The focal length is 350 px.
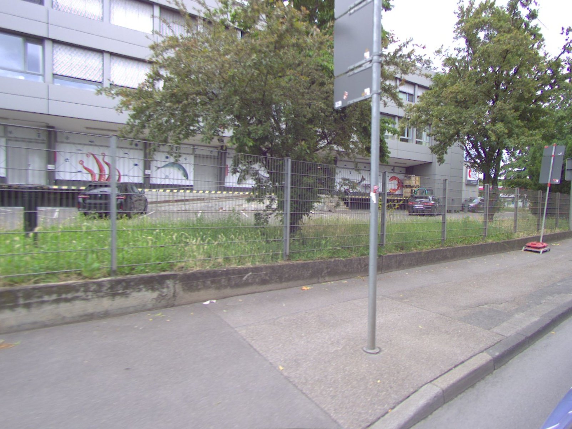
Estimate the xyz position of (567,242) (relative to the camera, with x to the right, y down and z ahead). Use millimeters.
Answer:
(10970, 1044, 13462)

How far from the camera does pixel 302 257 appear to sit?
5.78m

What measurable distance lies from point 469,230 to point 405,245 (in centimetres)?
390

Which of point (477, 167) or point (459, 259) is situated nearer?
point (459, 259)

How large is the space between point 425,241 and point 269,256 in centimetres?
463

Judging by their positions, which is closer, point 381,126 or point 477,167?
point 381,126

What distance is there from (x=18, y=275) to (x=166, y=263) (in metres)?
1.50

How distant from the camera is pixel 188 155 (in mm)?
23933

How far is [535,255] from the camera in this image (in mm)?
10038

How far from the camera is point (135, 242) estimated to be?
4.97 m

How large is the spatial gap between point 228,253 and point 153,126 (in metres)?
2.53

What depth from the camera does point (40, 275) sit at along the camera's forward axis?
386 cm

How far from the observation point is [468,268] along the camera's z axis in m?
7.79

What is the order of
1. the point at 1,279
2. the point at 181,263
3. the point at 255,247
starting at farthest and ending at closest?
the point at 255,247 → the point at 181,263 → the point at 1,279

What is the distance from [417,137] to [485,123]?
20.6 metres

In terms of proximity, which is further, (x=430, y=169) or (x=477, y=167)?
(x=430, y=169)

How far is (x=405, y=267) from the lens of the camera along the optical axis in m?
7.31

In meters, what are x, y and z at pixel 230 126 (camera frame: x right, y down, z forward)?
(-0.82, -1.25, 5.27)

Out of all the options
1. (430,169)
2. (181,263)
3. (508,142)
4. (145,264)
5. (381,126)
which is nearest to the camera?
(381,126)

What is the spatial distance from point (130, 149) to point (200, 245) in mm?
19387

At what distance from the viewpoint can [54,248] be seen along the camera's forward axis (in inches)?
172

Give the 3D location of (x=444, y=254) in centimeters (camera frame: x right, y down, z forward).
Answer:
(378, 92, 835)

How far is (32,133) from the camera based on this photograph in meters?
19.6
